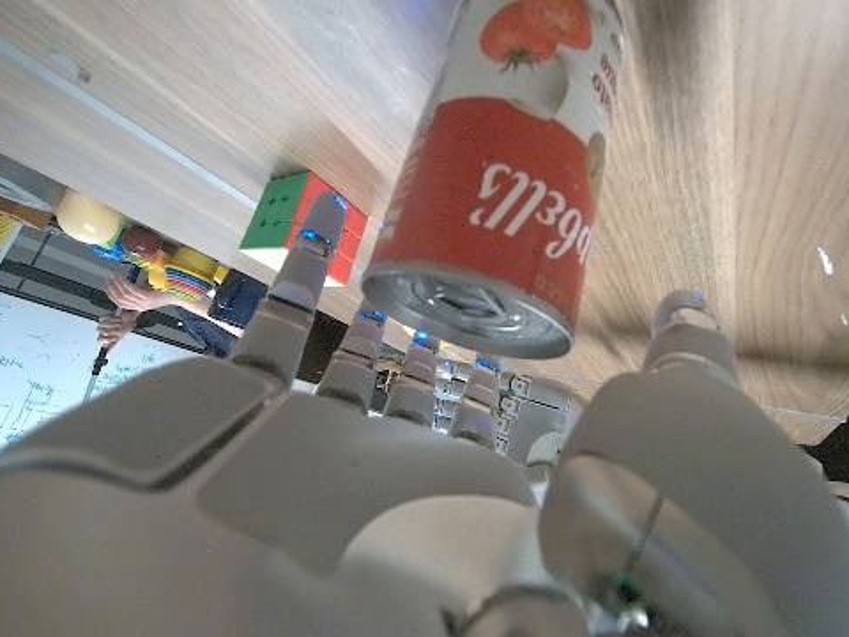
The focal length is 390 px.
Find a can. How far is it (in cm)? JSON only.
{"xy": [476, 268], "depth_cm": 9.2}
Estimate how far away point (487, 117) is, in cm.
10.3
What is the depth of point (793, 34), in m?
0.12
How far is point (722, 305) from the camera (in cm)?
28.6
